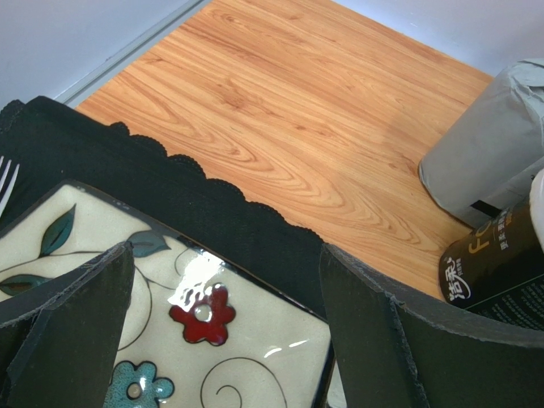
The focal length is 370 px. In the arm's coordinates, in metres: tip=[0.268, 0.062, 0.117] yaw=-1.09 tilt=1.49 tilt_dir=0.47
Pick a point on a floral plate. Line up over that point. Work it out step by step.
Floral plate: pixel (81, 246)
Spot straight below the gripper: (198, 323)
Error right in the picture ≈ -0.078 m
Error up in the picture ≈ 0.043 m
Picture right, in the arm's axes = (cos(yaw), sin(yaw)) = (cos(-1.09), sin(-1.09)) = (0.462, -0.887)
Picture up, in the arm's axes = (-sin(yaw), cos(yaw)) = (0.887, 0.462)
Move = error right * picture right + error up * picture up = -0.078 * (0.462, -0.887) + 0.043 * (0.887, 0.462) = (0.002, 0.089) m
Goal = tip + move = (0.268, 0.062) + (0.002, 0.089) = (0.270, 0.151) m
Length of the move = sqrt(0.002^2 + 0.089^2) = 0.089 m
Lined up to begin with (within 0.02 m)? 0.089 >= 0.02, so no
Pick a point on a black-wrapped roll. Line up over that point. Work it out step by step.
Black-wrapped roll: pixel (495, 259)
Spot straight below the gripper: (198, 323)
Error right in the picture ≈ 0.191 m
Error up in the picture ≈ 0.041 m
Picture right, in the arm's axes = (cos(yaw), sin(yaw)) = (cos(-1.09), sin(-1.09)) = (0.462, -0.887)
Picture up, in the arm's axes = (-sin(yaw), cos(yaw)) = (0.887, 0.462)
Move = error right * picture right + error up * picture up = 0.191 * (0.462, -0.887) + 0.041 * (0.887, 0.462) = (0.125, -0.150) m
Goal = tip + move = (0.268, 0.062) + (0.125, -0.150) = (0.393, -0.088) m
Length of the move = sqrt(0.125^2 + (-0.150)^2) = 0.195 m
Lined up to begin with (within 0.02 m)? 0.195 >= 0.02, so no
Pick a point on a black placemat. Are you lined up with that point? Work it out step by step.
Black placemat: pixel (116, 161)
Spot straight below the gripper: (198, 323)
Error right in the picture ≈ -0.070 m
Error up in the picture ≈ 0.119 m
Picture right, in the arm's axes = (cos(yaw), sin(yaw)) = (cos(-1.09), sin(-1.09)) = (0.462, -0.887)
Picture up, in the arm's axes = (-sin(yaw), cos(yaw)) = (0.887, 0.462)
Move = error right * picture right + error up * picture up = -0.070 * (0.462, -0.887) + 0.119 * (0.887, 0.462) = (0.073, 0.117) m
Goal = tip + move = (0.268, 0.062) + (0.073, 0.117) = (0.341, 0.179) m
Length of the move = sqrt(0.073^2 + 0.117^2) = 0.138 m
Lined up (within 0.02 m)? 0.138 >= 0.02, so no
